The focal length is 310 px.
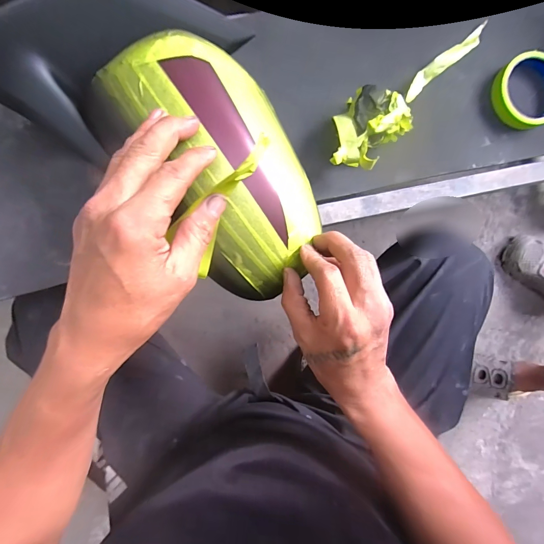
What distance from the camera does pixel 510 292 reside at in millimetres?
784

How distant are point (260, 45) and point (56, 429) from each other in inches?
16.81

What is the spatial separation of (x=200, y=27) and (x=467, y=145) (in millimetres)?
343

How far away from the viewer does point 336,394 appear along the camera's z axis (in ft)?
0.888

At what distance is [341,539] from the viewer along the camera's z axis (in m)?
0.222

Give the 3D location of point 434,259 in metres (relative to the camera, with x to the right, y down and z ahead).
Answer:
(0.210, -0.017, 0.402)

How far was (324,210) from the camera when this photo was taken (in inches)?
14.93

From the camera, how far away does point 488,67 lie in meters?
0.394

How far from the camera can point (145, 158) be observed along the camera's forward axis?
0.198m

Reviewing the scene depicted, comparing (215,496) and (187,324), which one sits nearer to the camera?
(215,496)

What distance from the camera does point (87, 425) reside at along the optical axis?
0.242 metres

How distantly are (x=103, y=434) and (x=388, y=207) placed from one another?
465 mm

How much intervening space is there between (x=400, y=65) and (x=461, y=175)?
0.513ft

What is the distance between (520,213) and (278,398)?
29.90 inches

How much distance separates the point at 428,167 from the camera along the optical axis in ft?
1.283

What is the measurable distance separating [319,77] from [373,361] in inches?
13.09

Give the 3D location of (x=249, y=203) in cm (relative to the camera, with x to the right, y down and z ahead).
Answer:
(-1.8, -5.6, 25.3)

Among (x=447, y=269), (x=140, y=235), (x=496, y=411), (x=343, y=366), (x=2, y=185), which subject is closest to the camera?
(x=140, y=235)

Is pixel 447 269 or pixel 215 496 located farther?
pixel 447 269

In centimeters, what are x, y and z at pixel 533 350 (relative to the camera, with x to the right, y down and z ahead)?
(67.1, 20.1, 79.8)

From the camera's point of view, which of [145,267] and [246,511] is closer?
[145,267]

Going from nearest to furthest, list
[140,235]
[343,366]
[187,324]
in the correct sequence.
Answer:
[140,235] → [343,366] → [187,324]

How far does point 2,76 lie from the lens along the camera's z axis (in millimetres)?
235
